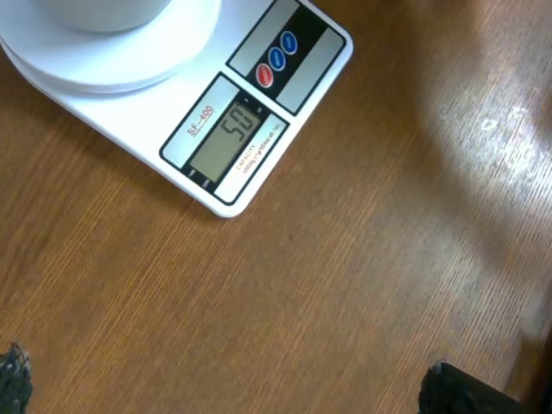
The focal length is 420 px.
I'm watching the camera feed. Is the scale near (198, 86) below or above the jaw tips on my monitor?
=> Above.
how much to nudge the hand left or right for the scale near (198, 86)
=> Left 2.1 centimetres.
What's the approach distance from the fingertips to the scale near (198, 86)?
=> About 20.6 centimetres.
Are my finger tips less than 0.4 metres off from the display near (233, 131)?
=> Yes.
